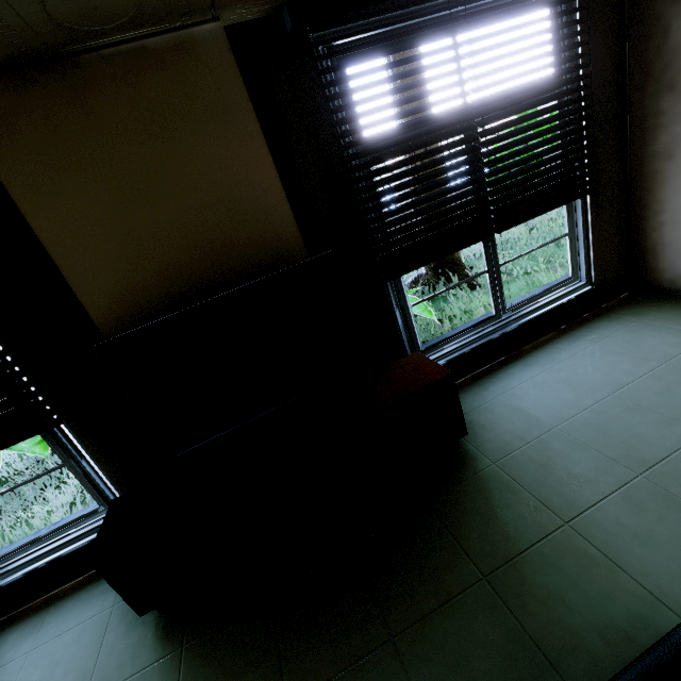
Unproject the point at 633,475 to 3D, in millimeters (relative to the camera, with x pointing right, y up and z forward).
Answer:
(1549, -711, 1799)

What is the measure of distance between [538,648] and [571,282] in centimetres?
291

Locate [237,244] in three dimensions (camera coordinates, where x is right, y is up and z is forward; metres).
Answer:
(-0.63, 0.59, 2.08)

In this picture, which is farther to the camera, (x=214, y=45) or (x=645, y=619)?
(x=214, y=45)

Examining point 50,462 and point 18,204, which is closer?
point 18,204

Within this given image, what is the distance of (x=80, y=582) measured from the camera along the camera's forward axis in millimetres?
2414

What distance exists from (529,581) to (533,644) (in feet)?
0.78

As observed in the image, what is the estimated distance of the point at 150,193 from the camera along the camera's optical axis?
6.16 feet

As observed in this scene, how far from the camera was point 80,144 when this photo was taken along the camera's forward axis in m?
1.73

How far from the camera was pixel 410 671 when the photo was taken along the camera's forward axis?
1.39 m

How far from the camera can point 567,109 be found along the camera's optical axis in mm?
2668

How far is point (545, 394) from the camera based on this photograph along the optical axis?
255 cm

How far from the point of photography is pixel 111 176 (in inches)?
71.0

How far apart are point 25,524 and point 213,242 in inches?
165

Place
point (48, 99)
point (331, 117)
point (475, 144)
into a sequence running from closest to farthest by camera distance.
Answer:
point (48, 99) → point (331, 117) → point (475, 144)

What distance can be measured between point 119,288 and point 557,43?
137 inches

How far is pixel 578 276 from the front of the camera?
319 centimetres

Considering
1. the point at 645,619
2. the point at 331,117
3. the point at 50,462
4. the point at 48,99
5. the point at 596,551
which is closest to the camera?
the point at 645,619

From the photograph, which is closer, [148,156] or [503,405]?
[148,156]

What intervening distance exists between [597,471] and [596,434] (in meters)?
0.30

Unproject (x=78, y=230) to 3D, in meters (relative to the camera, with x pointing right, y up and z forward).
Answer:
(-1.40, 0.59, 1.82)

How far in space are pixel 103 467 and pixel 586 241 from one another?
4.26m

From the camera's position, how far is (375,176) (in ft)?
7.43
